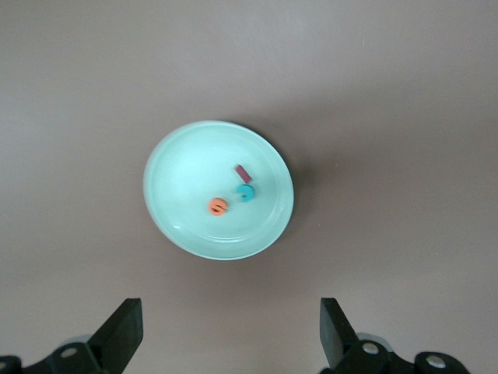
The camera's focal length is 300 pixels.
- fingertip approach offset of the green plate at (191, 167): 9.6 inches
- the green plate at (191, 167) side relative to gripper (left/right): Left
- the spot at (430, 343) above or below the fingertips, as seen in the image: Below
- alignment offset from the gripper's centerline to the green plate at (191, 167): Left by 2.8 inches / up by 2.8 inches
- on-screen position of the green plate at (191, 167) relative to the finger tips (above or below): Above
